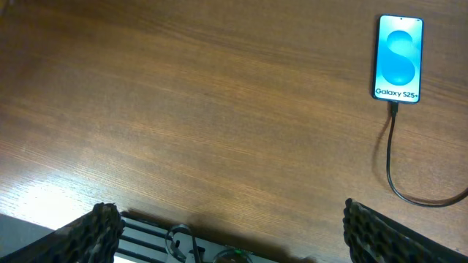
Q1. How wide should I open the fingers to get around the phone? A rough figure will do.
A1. 8 cm.

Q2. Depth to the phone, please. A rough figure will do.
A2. 41 cm.

